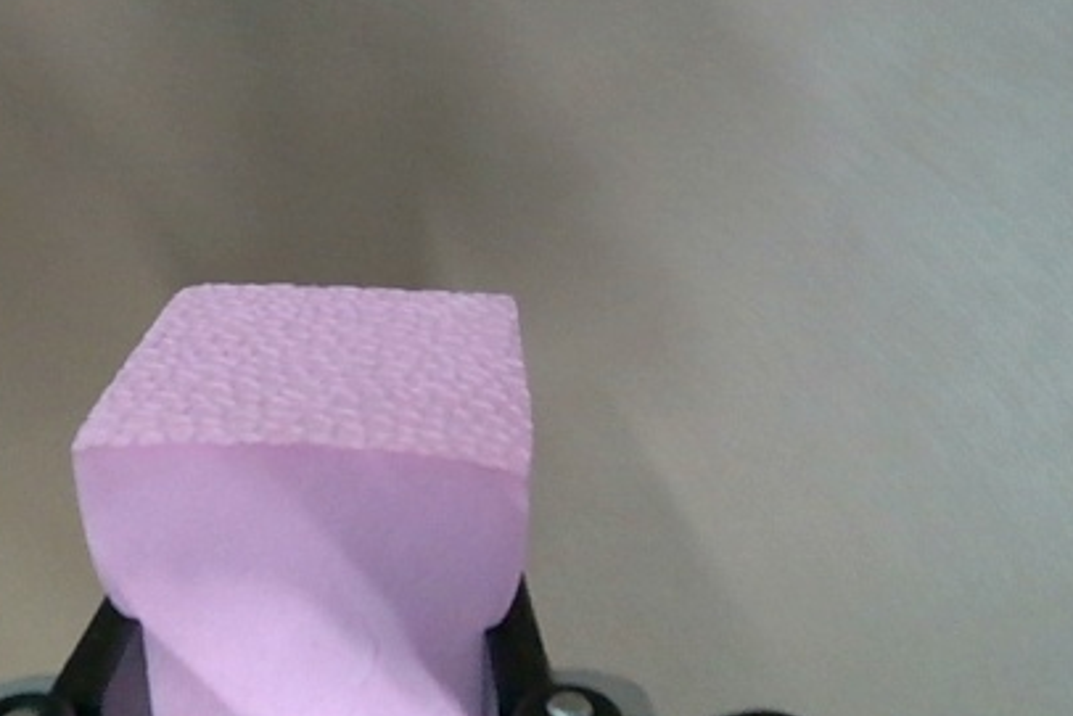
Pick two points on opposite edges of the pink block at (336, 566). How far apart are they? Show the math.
Actual size: about 5.8 cm
Edges: (93, 554), (518, 575)
Size in pixels = sqrt((518 - 93)^2 + (575 - 554)^2) = 426 px
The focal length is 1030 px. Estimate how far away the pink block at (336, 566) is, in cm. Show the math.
Depth = focal length * actual size / size in pixels = 1030 * 5.8 / 426 = 14.0 cm
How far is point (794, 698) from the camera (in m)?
0.25
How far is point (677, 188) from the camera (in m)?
0.24
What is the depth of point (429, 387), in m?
0.15
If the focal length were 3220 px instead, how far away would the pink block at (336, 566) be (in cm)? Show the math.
Depth = focal length * actual size / size in pixels = 3220 * 5.8 / 426 = 43.8 cm
